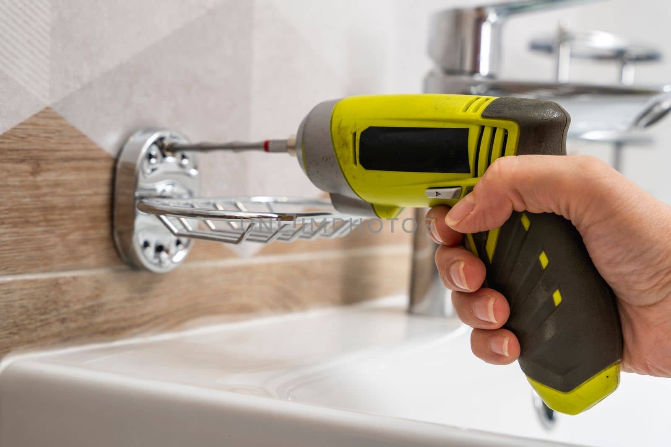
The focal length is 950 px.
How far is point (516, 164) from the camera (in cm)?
42.4
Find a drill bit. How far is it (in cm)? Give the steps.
Location: (235, 145)
Opposite edges: (162, 148), (295, 145)
Apparent span = √((295 - 162)² + (148 - 145)²) = 133 px
Physical span ≈ 7.3 cm
Depth = focal length · physical span / apparent span = 950 · 7.3 / 133 = 52.1 cm
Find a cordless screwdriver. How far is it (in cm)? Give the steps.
Location: (447, 171)
Opposite edges: (346, 98), (621, 356)
Apparent span = √((621 - 346)² + (356 - 98)²) = 377 px
Physical span ≈ 17.7 cm
Depth = focal length · physical span / apparent span = 950 · 17.7 / 377 = 44.6 cm
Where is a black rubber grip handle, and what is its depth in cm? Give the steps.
Location: (552, 277)
Opposite edges: (514, 98), (578, 412)
Apparent span = √((578 - 514)² + (412 - 98)²) = 320 px
Physical span ≈ 14.7 cm
Depth = focal length · physical span / apparent span = 950 · 14.7 / 320 = 43.6 cm
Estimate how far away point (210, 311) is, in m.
0.598
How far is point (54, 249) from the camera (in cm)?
49.0
